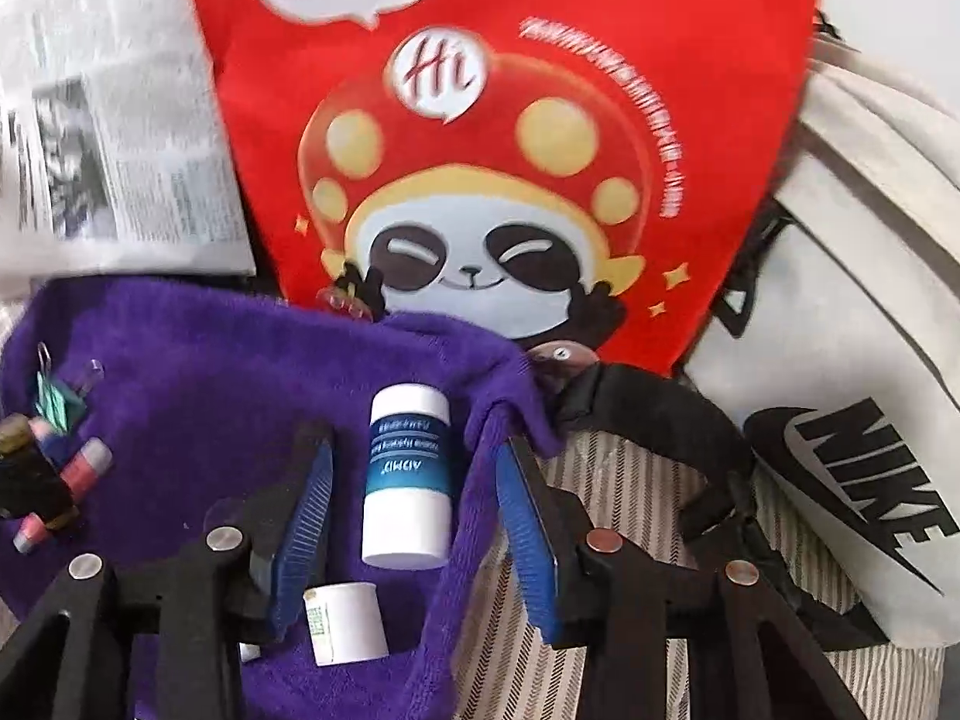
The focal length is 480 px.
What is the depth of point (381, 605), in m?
0.17
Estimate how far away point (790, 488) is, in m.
0.16
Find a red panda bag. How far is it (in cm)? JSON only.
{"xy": [481, 111], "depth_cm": 15.2}
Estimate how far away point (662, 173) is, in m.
0.15
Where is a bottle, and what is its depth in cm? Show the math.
Location: (408, 476)
Endpoints: (365, 475), (452, 479)
Apparent size = √((452 − 365)² + (479 − 475)²) = 87 px
True size ≈ 3.4 cm
Depth = focal length × true size ÷ apparent size = 480 × 3.4 ÷ 87 = 18.8 cm
